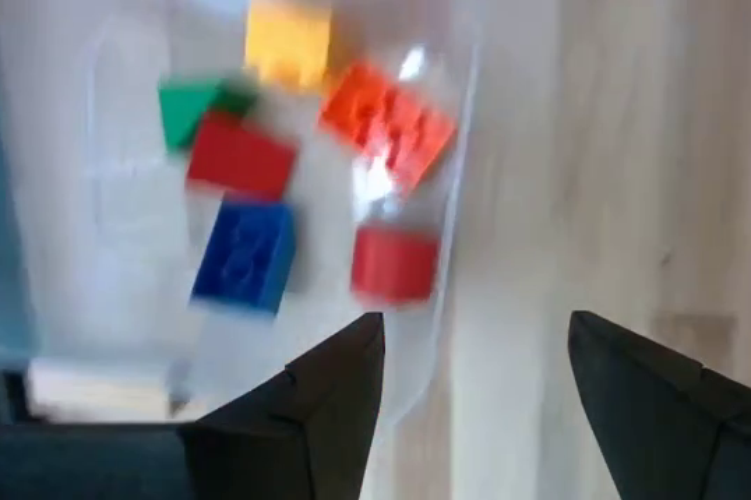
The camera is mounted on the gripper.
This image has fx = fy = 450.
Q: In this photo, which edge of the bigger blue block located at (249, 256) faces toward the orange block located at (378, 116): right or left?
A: Right.
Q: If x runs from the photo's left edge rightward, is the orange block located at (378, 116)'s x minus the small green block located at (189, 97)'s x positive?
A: Yes.
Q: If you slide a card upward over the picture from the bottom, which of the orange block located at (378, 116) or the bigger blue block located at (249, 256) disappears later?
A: The orange block.
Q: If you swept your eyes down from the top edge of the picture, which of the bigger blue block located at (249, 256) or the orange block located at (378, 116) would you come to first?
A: The orange block.
